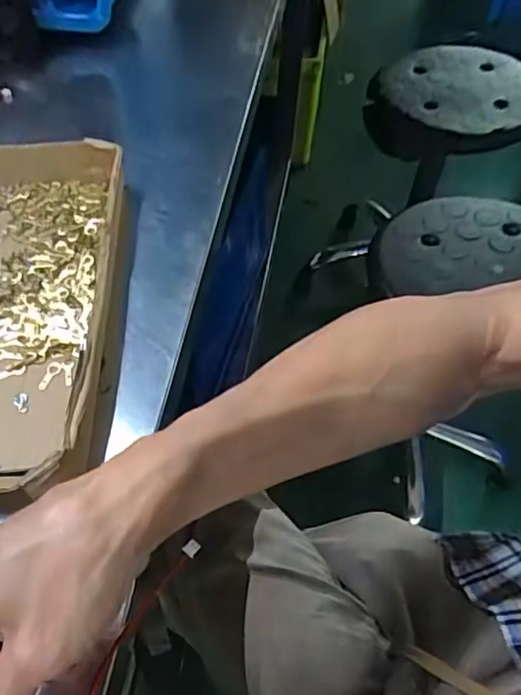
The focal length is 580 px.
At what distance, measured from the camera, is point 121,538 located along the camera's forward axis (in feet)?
0.687

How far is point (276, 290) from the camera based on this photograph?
1634 mm

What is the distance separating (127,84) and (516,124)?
32.25 inches

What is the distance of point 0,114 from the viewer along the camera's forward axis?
2.081ft

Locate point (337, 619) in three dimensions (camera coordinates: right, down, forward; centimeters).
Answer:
(6.0, 22.1, 44.4)

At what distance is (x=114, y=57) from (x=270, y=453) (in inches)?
24.26

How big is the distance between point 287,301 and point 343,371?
1330mm

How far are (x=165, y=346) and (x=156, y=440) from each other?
190 millimetres

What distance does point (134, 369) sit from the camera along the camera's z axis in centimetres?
41.5

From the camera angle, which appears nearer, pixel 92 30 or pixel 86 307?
pixel 86 307

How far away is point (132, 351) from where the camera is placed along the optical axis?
42.5 cm

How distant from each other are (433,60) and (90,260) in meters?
1.123

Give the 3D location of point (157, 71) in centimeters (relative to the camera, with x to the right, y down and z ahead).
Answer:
(-12.8, -29.3, 74.4)

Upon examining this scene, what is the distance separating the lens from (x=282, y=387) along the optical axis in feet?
0.954

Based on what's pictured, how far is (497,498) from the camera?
132.1 cm

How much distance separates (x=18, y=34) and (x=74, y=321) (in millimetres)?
444

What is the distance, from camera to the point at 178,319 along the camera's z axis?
44.8 cm

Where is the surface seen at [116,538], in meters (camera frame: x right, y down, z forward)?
(-0.056, 0.074, 0.209)

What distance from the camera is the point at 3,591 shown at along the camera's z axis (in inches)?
7.59
